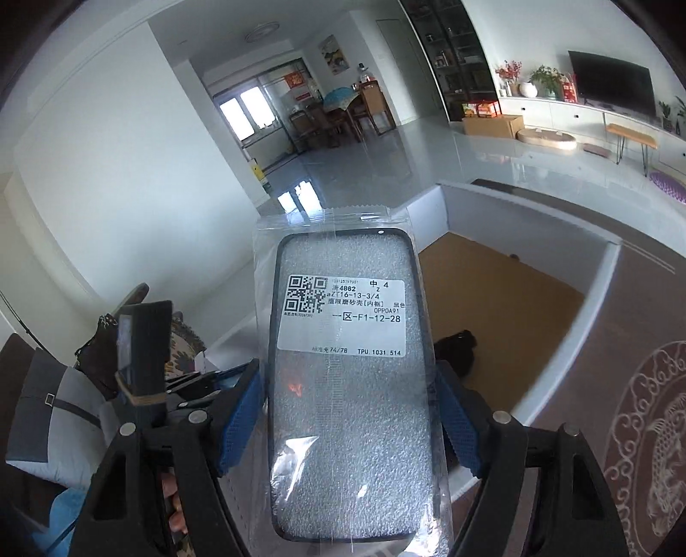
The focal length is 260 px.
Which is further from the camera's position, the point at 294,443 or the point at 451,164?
the point at 451,164

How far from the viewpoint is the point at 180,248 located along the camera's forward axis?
157.0 cm

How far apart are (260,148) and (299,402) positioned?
5.389 metres

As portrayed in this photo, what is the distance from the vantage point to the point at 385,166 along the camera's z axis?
8.466ft

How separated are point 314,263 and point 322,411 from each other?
8.4 centimetres

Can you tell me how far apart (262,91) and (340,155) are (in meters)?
2.395

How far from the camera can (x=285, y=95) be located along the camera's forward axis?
403.5 centimetres

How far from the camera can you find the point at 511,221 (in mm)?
323

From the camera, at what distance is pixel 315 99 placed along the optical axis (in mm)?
4185

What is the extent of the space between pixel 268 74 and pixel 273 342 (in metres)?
5.741

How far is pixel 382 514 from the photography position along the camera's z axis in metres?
0.089

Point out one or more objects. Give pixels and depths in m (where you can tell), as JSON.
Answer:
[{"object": "patterned glass table", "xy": [643, 428]}, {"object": "bagged phone case", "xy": [347, 386], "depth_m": 0.120}]

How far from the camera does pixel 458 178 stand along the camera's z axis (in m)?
1.807

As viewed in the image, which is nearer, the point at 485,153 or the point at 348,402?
the point at 348,402

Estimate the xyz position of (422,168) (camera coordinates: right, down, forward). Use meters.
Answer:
(0.697, -1.169, 2.186)

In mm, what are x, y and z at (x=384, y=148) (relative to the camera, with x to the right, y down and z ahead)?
(480, -1899, 3041)

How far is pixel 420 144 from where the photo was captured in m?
2.669

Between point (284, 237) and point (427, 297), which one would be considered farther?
point (427, 297)
